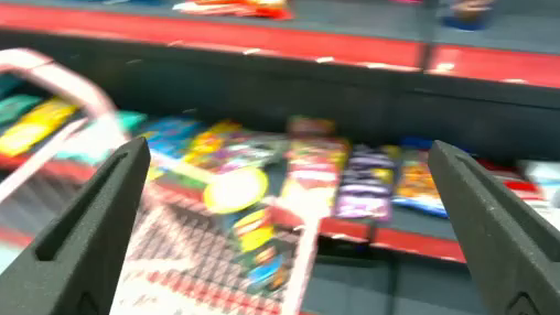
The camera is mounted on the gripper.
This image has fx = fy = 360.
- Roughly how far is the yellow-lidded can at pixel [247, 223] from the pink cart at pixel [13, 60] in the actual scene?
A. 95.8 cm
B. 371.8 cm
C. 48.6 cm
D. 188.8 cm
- C
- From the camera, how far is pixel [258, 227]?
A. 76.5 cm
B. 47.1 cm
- B
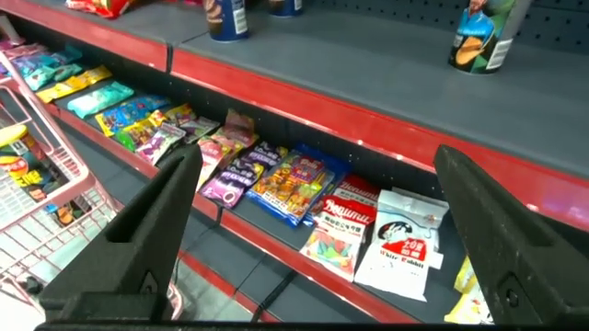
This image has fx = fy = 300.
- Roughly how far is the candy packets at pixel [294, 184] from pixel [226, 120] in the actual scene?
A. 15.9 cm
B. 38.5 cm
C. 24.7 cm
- B
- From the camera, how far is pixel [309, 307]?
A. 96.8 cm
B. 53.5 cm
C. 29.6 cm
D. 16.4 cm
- A
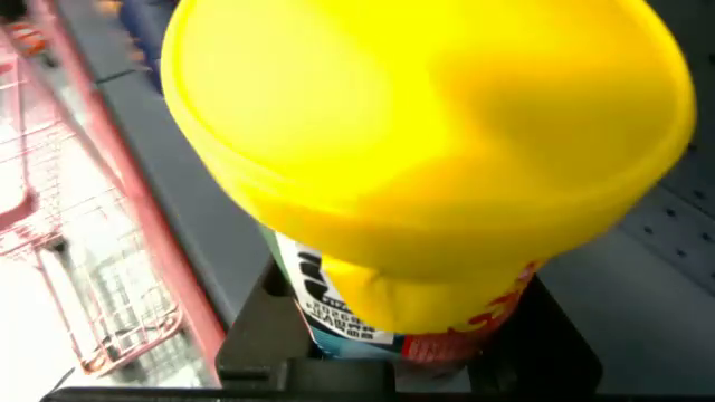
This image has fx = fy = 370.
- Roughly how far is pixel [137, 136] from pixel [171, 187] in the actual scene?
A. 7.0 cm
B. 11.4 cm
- A
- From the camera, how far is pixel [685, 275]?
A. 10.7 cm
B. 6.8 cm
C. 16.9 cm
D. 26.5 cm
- D
